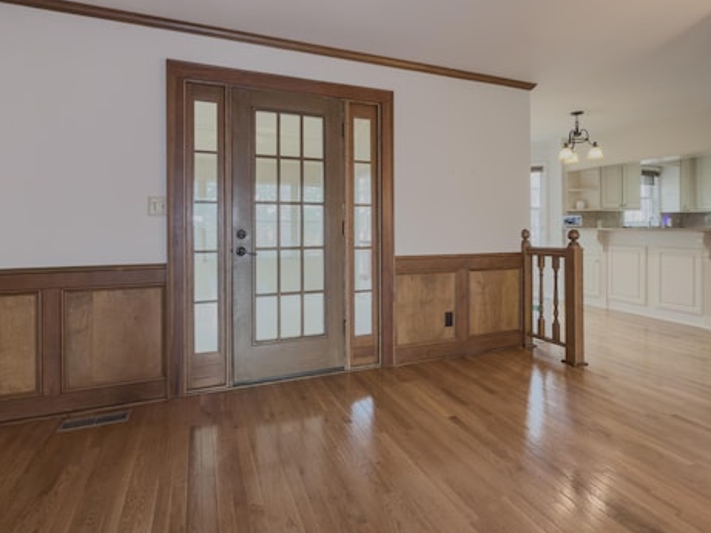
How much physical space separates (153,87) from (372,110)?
62.8 inches

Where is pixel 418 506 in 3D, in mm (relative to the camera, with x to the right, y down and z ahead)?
(250, 938, 1808)

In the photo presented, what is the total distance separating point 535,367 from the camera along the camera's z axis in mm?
3490

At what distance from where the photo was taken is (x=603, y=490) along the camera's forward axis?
6.22 ft

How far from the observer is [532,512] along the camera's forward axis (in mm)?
1771

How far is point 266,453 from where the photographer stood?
7.29ft

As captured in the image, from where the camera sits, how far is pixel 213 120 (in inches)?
113

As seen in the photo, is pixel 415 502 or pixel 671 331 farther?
pixel 671 331

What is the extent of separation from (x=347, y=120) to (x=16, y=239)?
2.26 m

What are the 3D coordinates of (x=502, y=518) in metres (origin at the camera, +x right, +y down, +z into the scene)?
(0.56, 0.95, 1.74)

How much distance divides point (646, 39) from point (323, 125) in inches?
95.4

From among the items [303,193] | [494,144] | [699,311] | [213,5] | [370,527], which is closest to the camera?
[370,527]

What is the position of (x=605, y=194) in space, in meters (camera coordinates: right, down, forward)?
(3.85, -1.13, 6.58)

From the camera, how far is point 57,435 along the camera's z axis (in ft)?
7.92

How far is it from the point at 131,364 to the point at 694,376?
12.8 feet

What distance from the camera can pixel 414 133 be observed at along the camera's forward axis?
11.5ft

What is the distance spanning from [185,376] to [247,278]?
29.7 inches

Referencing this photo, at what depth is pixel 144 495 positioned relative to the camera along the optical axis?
6.19 ft

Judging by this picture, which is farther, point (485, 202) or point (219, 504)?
point (485, 202)

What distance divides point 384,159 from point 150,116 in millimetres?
1706

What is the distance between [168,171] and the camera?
2.74 m

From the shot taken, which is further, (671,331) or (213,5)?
(671,331)

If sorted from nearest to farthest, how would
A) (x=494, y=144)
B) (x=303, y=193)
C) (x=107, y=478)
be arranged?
1. (x=107, y=478)
2. (x=303, y=193)
3. (x=494, y=144)
